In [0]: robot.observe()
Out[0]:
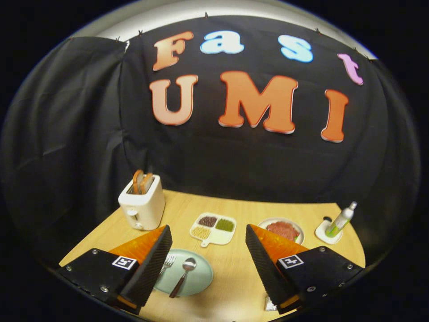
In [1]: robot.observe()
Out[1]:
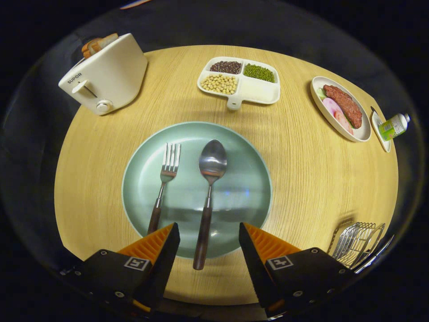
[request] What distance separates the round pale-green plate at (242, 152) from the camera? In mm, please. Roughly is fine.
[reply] The depth is 201 millimeters.
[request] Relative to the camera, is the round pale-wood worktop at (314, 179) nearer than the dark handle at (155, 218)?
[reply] no
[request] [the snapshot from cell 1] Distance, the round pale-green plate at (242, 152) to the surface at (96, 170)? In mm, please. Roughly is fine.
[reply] About 267 millimeters, straight-line.
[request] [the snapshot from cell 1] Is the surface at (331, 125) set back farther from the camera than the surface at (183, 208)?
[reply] yes
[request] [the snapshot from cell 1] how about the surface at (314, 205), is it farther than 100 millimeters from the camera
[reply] yes
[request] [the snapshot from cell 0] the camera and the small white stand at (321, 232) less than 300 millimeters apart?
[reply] no
